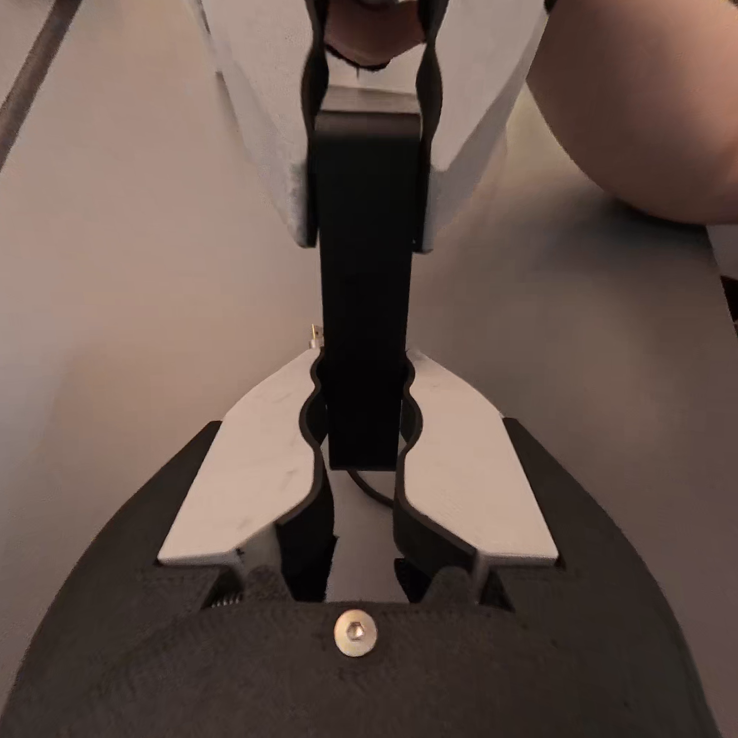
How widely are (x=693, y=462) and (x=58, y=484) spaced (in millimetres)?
404

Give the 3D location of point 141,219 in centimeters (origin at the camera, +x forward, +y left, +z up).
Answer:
(28.6, 17.6, 11.6)

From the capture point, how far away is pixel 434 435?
0.088m

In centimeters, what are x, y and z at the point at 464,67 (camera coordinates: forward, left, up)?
(8.4, -2.1, 6.7)

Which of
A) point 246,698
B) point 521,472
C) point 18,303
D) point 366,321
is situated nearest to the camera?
point 246,698

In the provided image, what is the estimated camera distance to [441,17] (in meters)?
0.083

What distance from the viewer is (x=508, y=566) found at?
2.41 inches

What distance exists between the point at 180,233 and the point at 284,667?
1.010 ft

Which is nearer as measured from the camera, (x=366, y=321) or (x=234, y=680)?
(x=234, y=680)

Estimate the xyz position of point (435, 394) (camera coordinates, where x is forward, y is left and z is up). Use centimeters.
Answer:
(10.2, -1.9, -0.7)

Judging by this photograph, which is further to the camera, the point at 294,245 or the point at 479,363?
the point at 294,245

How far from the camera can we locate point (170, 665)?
0.046m

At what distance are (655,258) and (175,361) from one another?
373 millimetres

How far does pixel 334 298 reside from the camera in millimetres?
97

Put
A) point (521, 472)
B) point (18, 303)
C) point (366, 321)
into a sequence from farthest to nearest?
point (18, 303) → point (366, 321) → point (521, 472)

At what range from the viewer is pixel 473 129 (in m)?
0.086

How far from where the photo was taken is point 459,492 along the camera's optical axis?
2.91 inches

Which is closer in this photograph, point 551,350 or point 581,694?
point 581,694

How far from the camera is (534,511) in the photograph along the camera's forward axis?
70 mm

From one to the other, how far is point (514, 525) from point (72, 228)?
35.7 centimetres

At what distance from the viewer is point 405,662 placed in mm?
46

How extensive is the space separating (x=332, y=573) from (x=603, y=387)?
0.219 m

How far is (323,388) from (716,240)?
21.78 inches
